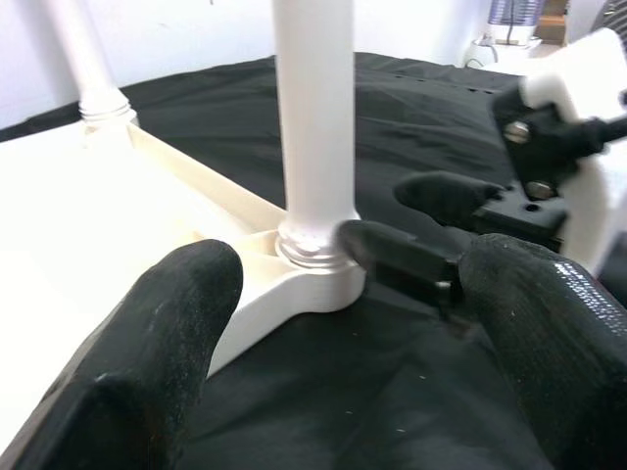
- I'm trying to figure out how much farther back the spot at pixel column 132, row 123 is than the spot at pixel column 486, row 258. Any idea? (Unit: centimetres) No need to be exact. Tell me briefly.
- Just about 32 centimeters.
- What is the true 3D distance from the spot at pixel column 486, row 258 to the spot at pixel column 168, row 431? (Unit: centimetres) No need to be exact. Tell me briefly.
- About 7 centimeters apart.
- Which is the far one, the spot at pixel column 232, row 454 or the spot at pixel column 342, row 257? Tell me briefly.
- Looks like the spot at pixel column 342, row 257.
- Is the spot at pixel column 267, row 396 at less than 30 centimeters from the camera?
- yes
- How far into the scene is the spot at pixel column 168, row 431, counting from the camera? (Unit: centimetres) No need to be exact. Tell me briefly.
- It's about 6 centimeters away.
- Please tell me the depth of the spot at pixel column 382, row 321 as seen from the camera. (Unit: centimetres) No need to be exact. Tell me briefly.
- I'd estimate 22 centimeters.
